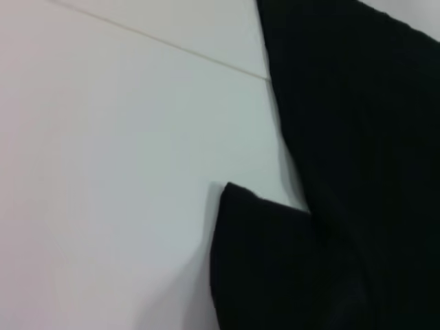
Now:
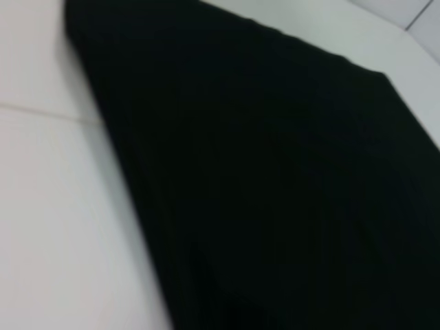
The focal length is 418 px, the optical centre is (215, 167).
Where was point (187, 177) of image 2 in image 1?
[354, 135]
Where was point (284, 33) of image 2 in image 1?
[411, 27]
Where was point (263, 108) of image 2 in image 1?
[402, 91]
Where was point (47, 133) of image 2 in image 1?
[265, 91]
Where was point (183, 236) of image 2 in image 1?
[357, 173]
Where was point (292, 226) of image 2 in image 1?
[428, 183]
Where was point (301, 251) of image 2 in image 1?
[436, 202]
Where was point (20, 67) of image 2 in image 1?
[242, 42]
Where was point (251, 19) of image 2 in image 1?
[387, 14]
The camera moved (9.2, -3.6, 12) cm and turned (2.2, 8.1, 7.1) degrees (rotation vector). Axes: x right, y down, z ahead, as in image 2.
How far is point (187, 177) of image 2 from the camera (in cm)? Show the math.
Same point in image 1: (354, 135)
Lens distortion: small
With the camera's turn undone = (354, 135) rotated by (-2.2, -8.1, -7.1) degrees = (287, 139)
Shift in x = 287 - 187 = 100 px
Pixels from centre = 287 - 215 = 72 px
Depth = (focal length * move right - pixels from centre * move ahead) / shift = (418 * 9.2 - 72 * 12) / 100 = (3845.6 - 864) / 100 = 2981.6 / 100 = 29.8 cm
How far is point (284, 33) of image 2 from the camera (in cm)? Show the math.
Same point in image 1: (411, 27)
Lens distortion: small
With the camera's turn undone = (411, 27) rotated by (-2.2, -8.1, -7.1) degrees = (325, 33)
Shift in x = 325 - 284 = 41 px
Pixels from centre = 325 - 215 = 110 px
Depth = (focal length * move right - pixels from centre * move ahead) / shift = (418 * 9.2 - 110 * 12) / 41 = (3845.6 - 1320) / 41 = 2525.6 / 41 = 61.6 cm
